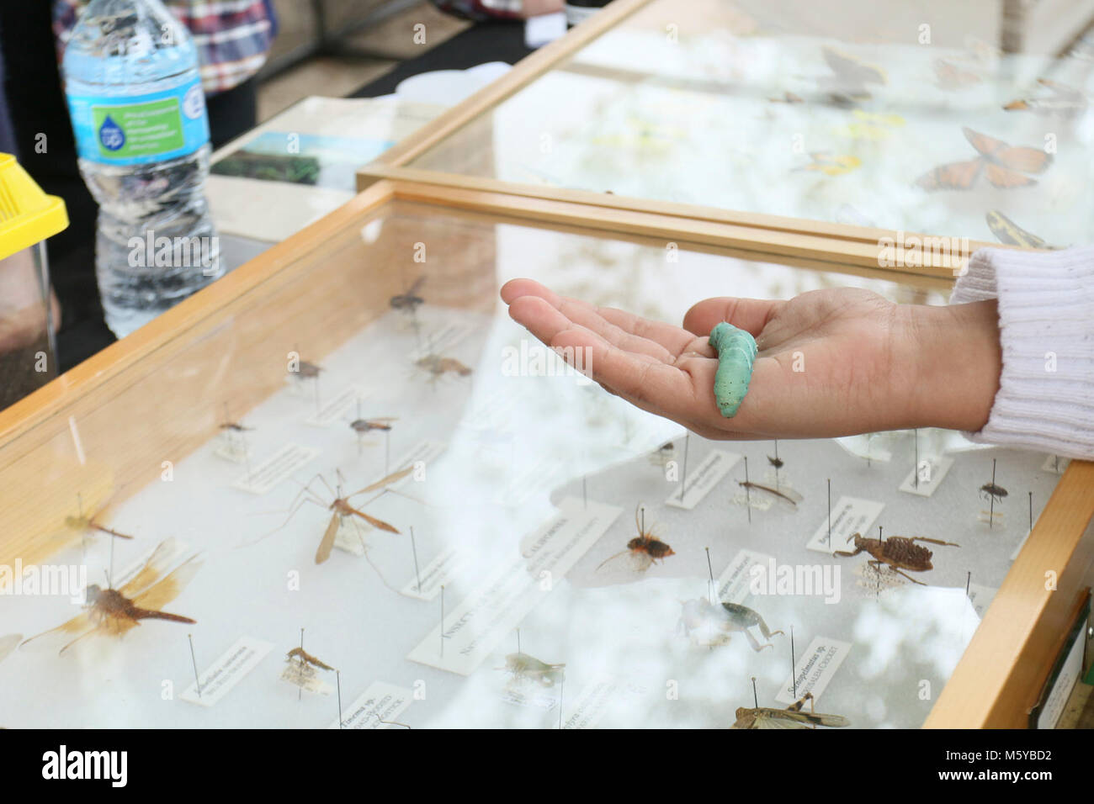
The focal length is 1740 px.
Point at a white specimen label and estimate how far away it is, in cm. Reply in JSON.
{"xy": [514, 589], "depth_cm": 62.4}
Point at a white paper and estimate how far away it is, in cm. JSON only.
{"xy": [226, 670], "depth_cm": 59.5}
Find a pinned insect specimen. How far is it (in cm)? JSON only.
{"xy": [124, 603], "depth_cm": 62.1}
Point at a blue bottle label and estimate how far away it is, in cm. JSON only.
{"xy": [140, 124], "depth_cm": 82.1}
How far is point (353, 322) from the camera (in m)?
0.785
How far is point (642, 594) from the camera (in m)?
0.623
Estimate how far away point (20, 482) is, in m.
0.647
